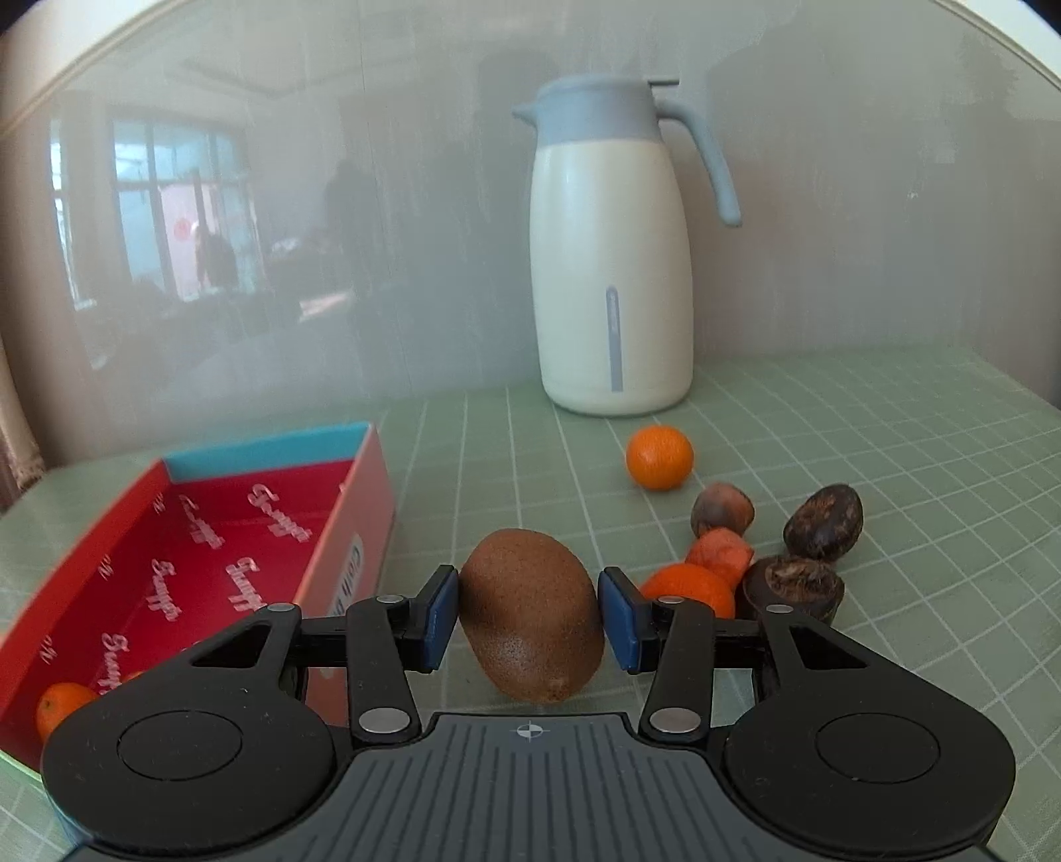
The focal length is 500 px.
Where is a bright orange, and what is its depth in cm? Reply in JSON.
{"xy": [659, 457], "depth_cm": 26.7}
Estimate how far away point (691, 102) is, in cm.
36.3
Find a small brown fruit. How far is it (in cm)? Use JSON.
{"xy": [722, 508], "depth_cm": 21.8}
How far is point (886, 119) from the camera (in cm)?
35.2
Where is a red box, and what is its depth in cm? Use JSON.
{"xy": [198, 530], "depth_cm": 28.6}
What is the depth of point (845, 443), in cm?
29.8
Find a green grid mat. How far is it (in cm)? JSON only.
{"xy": [862, 424], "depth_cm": 31.7}
